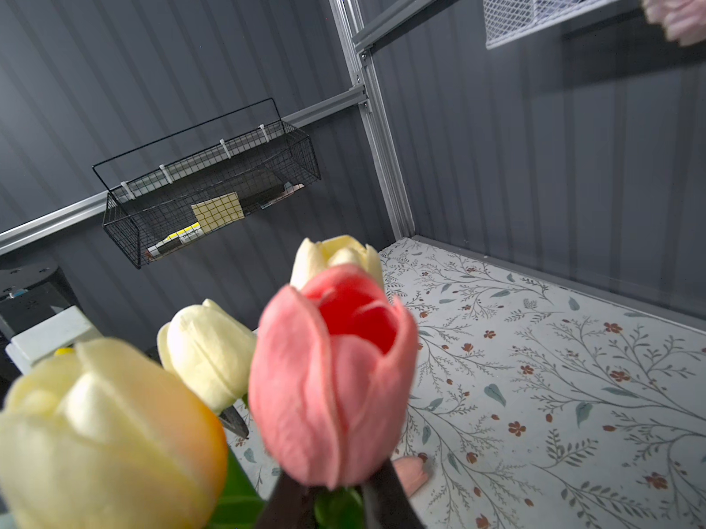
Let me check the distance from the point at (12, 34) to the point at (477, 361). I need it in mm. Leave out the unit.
858

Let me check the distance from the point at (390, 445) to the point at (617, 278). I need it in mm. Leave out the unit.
537

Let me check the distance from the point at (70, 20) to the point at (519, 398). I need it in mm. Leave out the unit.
862

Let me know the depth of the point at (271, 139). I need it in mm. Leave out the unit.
641

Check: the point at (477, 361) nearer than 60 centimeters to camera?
yes

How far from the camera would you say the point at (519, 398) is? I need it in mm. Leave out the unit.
368

